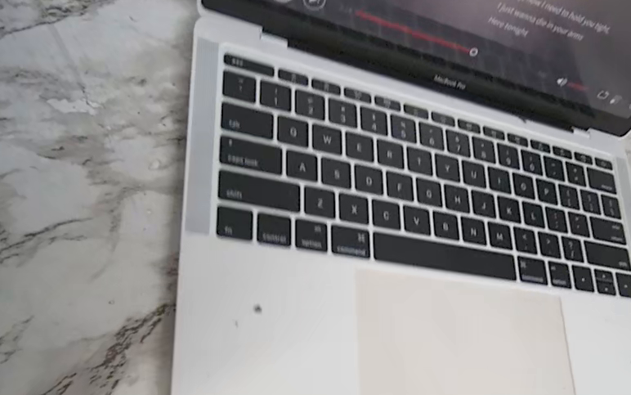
(1) What's the distance to the surface at column 608, row 84 from the camera position, in centimetres?
Solution: 35.0
(2) Calculate the distance from the surface at column 130, row 106 to the surface at column 451, row 144. Report lengths in centimetres.
Solution: 18.0
(3) Camera-to-surface at column 288, row 344 range, in centimetres?
Solution: 25.3
(4) From this vantage point, how far off is the surface at column 451, row 144, in centimetres?
Solution: 34.4
(5) what's the real distance the surface at column 608, row 84 to the surface at column 288, row 344
Report lengths in centimetres.
Solution: 25.8
(6) Estimate the real-world distance between the surface at column 414, row 189 and the surface at column 418, row 335. Report lengths in centimetres.
Solution: 8.2
(7) How far back from the lens is the surface at column 105, row 29, in centimetres?
Solution: 31.6
(8) What is the depth value of the surface at column 414, row 189, in centimetres?
Solution: 31.8
